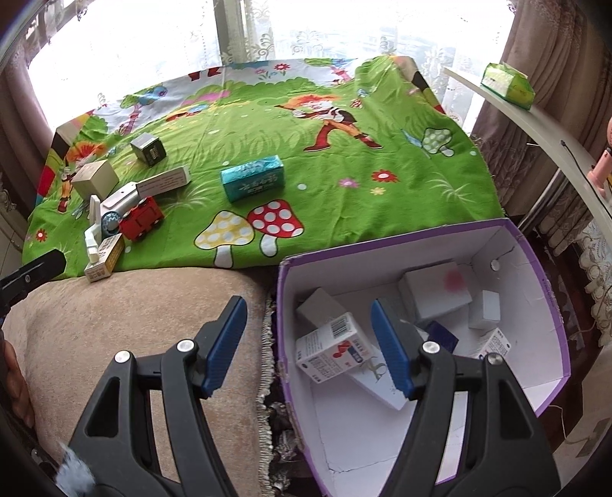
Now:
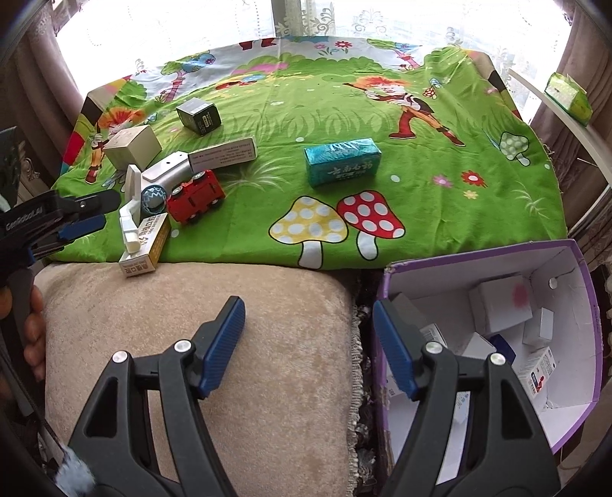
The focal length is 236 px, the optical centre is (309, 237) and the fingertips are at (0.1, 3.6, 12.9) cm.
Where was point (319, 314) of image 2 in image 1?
[222, 299]
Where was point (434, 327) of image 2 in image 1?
[348, 316]
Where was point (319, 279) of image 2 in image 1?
[230, 275]
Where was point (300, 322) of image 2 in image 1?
[203, 304]
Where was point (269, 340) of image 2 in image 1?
[177, 314]
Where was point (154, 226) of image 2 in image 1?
[111, 243]
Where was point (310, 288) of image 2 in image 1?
[219, 281]
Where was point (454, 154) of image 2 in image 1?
[368, 157]
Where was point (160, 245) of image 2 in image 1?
[115, 257]
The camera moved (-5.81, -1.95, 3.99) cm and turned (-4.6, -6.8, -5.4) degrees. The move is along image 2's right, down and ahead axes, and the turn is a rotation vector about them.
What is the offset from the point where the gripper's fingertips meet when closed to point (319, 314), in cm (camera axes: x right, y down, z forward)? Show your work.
In image 1: (222, 299)
Lens distortion: too large to triangulate
Estimated depth ≈ 14.4 cm
Right of the camera ≈ 0.6 cm
Down from the camera ≈ 4.9 cm
Offset = (right, down, depth) - fingertips = (0.6, 4.9, 14.4) - (0.1, 3.6, 12.9) = (0.5, 1.3, 1.5) cm
If I closed now, would that point be between the fingertips? maybe
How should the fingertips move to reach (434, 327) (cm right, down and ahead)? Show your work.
In image 1: (348, 316)
Lens distortion: too large to triangulate
Estimated depth ≈ 20.5 cm
Right of the camera ≈ 12.8 cm
Down from the camera ≈ 9.3 cm
Offset = (right, down, depth) - fingertips = (12.8, 9.3, 20.5) - (0.1, 3.6, 12.9) = (12.7, 5.7, 7.6) cm
If I closed now, would that point be between the fingertips? no
